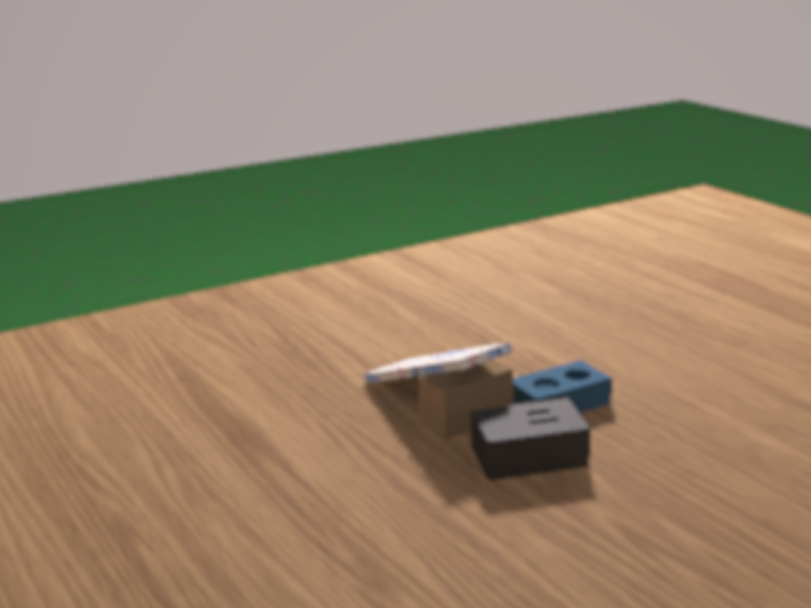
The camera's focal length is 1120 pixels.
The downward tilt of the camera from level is 21°.
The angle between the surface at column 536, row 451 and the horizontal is 90°.
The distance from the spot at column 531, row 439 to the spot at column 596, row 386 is 11.6 centimetres.
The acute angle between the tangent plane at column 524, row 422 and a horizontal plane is 1°.
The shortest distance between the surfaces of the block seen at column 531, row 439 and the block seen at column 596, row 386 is 2.0 centimetres.
